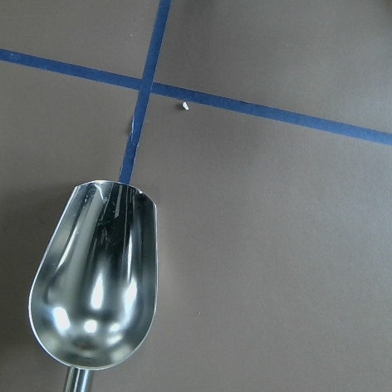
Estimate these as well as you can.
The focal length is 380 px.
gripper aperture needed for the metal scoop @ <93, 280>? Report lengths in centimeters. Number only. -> 9.5
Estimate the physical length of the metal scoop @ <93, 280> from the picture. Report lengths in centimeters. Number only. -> 15.1
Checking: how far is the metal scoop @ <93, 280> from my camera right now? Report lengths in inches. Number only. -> 12.4
